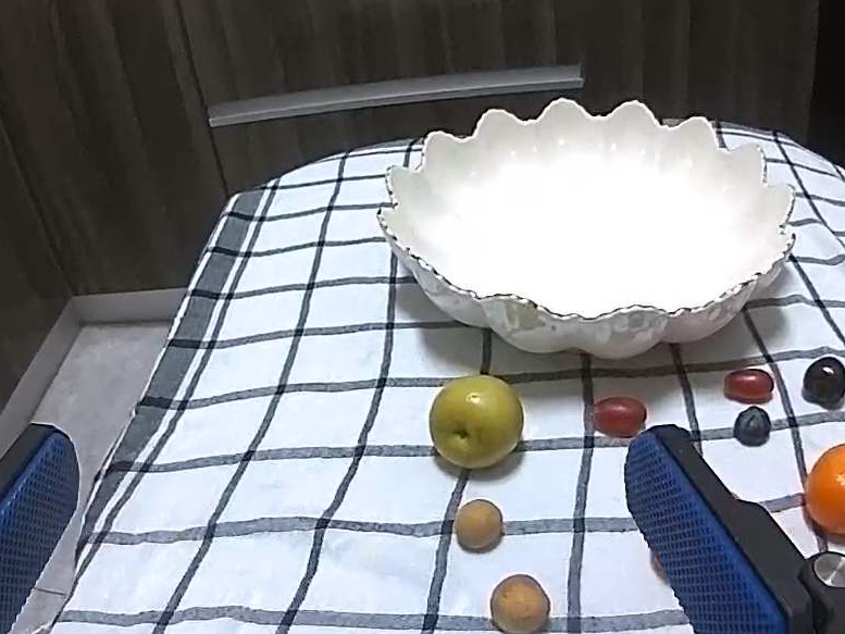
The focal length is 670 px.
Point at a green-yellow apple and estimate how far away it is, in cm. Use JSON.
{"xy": [474, 421], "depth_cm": 30.9}
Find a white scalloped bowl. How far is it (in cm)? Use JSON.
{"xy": [588, 223], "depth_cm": 49.3}
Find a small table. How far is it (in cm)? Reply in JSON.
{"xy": [170, 373], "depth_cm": 41.8}
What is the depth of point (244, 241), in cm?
54.6
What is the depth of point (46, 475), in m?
0.094
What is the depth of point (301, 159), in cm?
106.0
